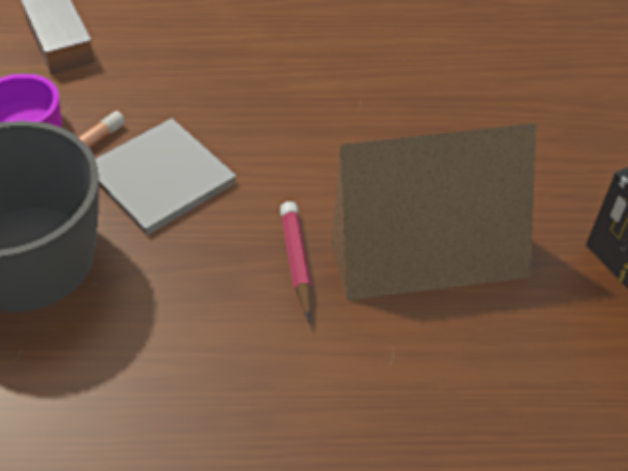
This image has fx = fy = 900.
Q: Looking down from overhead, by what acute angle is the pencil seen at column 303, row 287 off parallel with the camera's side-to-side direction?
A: 81 degrees.
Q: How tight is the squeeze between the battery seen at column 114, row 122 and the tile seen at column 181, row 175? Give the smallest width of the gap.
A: 1.2 cm.
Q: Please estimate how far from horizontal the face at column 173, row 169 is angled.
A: 0 degrees.
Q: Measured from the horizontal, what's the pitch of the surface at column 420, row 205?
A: 64 degrees.
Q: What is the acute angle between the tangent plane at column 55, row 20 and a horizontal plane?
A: 0 degrees.
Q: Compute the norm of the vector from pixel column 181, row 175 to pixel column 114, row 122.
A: 6.7 cm.
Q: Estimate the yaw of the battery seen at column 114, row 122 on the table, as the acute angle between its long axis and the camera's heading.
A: 35 degrees.
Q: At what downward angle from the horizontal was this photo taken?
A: 50 degrees.
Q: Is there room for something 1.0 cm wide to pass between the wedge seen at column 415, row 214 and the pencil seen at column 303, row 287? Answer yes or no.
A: Yes.
